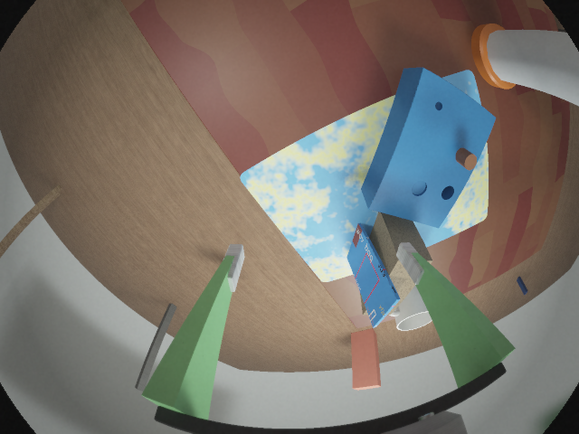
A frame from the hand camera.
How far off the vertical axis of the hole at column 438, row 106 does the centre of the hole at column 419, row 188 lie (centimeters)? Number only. 9.4
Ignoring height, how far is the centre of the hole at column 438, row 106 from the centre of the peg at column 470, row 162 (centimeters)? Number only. 6.5
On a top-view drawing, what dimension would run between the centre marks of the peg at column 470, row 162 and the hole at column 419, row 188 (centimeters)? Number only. 6.6
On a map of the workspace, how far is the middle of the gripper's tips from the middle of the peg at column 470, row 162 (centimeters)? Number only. 16.5
